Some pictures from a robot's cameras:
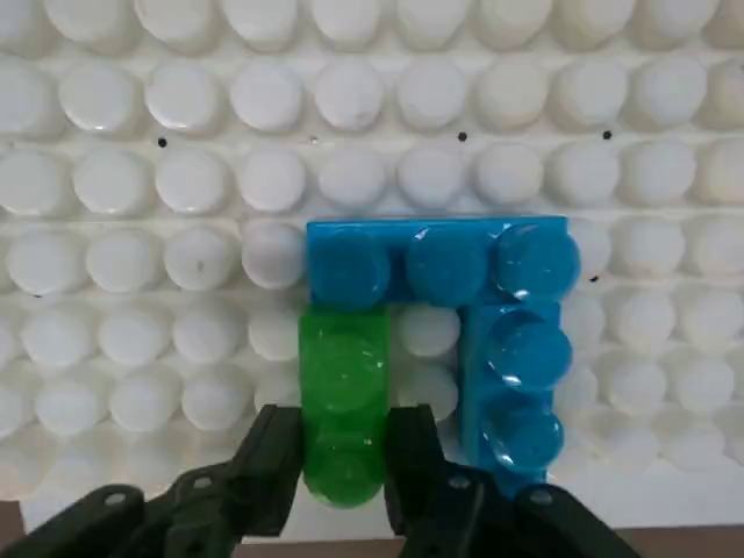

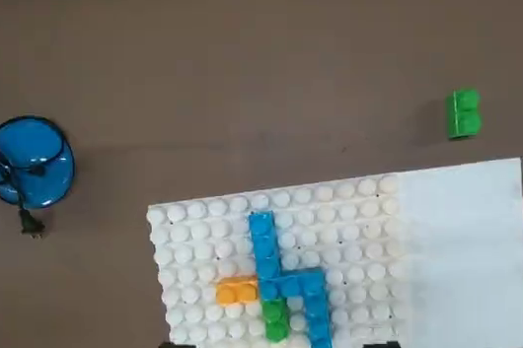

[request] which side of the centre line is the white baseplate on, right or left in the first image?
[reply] Left
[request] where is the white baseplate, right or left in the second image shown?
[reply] Right
